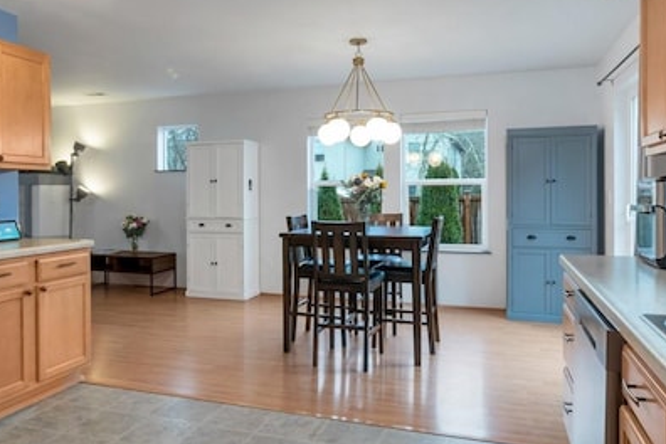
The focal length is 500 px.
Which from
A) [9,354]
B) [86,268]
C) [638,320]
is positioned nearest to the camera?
[638,320]

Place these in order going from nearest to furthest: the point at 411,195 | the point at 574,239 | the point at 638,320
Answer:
the point at 638,320 < the point at 574,239 < the point at 411,195

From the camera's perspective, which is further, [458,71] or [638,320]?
[458,71]

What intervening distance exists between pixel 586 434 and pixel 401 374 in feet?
6.10

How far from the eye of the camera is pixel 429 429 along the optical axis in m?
2.67

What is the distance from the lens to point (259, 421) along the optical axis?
2.75 meters

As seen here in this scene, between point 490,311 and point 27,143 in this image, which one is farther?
point 490,311

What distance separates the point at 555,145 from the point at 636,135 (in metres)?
0.72

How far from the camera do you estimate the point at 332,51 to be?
13.9 feet

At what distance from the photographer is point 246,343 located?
13.5 feet

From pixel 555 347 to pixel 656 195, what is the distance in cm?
217

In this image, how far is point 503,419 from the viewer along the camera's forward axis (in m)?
2.80

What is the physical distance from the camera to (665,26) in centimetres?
194

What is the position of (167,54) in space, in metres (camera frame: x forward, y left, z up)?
(4.29, 1.48, 1.49)

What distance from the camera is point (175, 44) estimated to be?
3998 mm

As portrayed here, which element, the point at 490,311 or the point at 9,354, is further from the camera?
the point at 490,311

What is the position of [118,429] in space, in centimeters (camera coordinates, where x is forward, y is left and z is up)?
(262, 113, -109)

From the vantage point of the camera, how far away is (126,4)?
3122 mm

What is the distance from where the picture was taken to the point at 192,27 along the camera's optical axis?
3.59 metres

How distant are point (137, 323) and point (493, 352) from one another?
10.4 feet

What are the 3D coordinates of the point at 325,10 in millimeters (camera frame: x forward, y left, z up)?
(3285, 56, 1424)

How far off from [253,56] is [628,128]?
325 cm

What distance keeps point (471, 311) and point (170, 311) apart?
310cm
